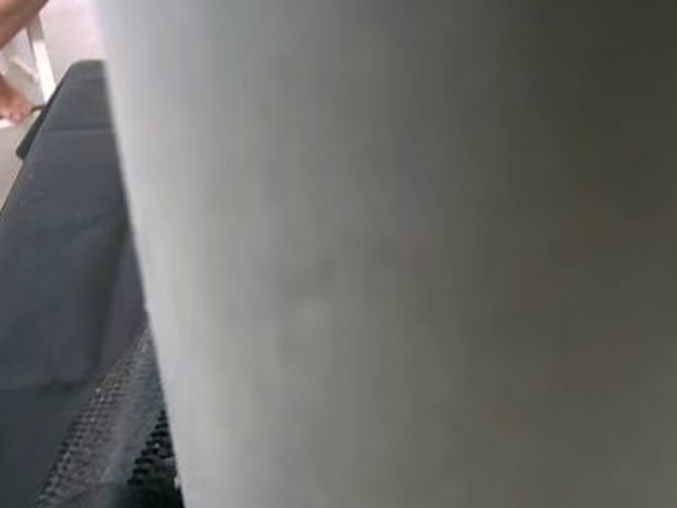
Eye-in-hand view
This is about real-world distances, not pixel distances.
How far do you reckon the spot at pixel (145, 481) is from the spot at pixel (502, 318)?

37 millimeters

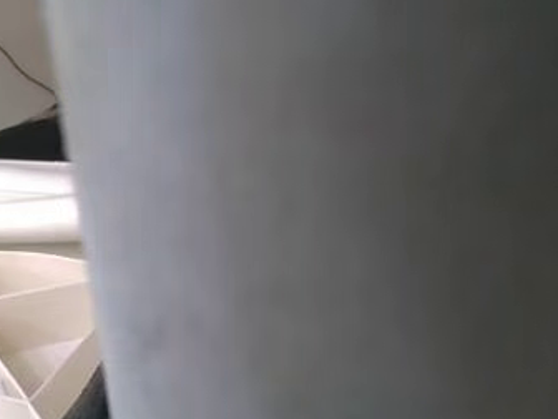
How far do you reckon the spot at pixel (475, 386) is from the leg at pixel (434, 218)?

14 millimeters

